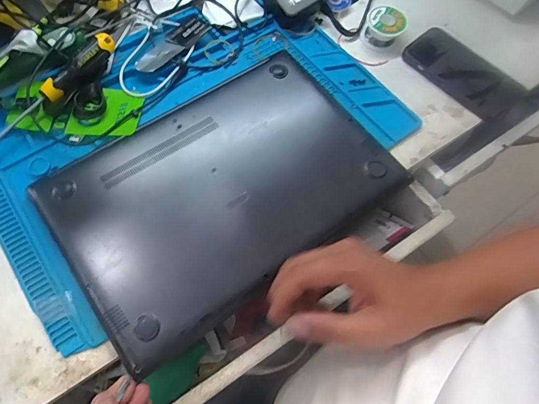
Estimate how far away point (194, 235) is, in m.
0.41
